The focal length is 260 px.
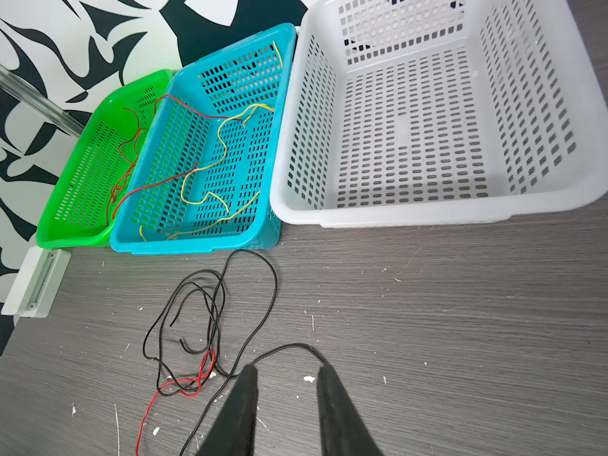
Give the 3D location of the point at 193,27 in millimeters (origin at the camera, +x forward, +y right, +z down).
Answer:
(481, -212, -357)

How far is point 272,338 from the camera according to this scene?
323 millimetres

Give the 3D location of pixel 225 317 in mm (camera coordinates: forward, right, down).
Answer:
(361, -115, 119)

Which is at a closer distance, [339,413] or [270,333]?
[339,413]

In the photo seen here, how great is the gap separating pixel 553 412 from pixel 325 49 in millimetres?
473

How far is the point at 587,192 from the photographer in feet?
0.568

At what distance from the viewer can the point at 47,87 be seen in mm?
620

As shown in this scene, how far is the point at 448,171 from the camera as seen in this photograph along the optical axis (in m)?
0.313

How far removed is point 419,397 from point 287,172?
0.249 metres

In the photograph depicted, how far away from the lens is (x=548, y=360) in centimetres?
22.7

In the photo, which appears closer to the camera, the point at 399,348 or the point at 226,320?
the point at 399,348

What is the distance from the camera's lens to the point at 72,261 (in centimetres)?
56.6

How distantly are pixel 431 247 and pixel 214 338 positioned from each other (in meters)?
0.303

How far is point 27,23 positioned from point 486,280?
0.886 meters

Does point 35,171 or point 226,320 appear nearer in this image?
point 226,320

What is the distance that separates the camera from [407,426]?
243mm

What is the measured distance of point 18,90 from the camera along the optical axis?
1.995 ft
